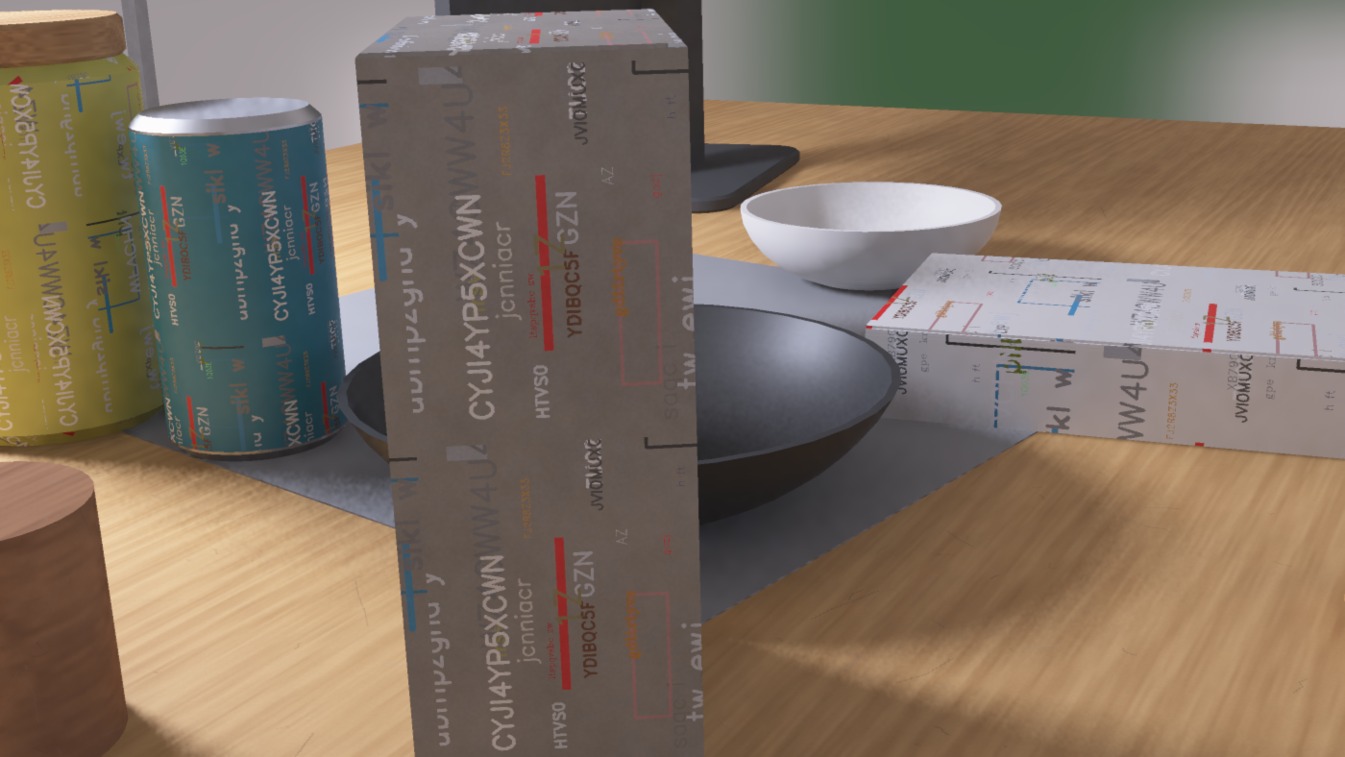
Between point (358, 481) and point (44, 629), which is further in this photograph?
point (358, 481)

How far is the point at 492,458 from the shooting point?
0.992ft

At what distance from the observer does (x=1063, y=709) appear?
0.373 meters

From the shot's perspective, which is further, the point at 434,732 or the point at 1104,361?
the point at 1104,361

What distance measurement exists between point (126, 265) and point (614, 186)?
345mm

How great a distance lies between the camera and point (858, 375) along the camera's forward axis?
0.531 m

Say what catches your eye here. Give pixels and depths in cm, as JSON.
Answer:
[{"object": "bowl", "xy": [867, 211], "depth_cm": 84.3}]

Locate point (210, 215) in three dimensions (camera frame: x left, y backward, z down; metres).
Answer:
(0.156, -0.523, -0.055)

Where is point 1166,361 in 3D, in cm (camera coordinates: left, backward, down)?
(-17.2, -53.9, -0.6)

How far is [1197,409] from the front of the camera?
0.540 metres

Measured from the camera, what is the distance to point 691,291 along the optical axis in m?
0.295

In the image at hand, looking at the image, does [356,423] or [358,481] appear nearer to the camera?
[356,423]

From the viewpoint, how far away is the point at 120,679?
375mm

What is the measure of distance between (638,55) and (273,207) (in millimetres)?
280

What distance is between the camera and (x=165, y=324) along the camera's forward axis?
54.4 centimetres

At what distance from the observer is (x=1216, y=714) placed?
0.369m

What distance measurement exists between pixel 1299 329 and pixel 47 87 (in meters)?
0.450

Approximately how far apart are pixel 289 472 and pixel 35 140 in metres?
0.146
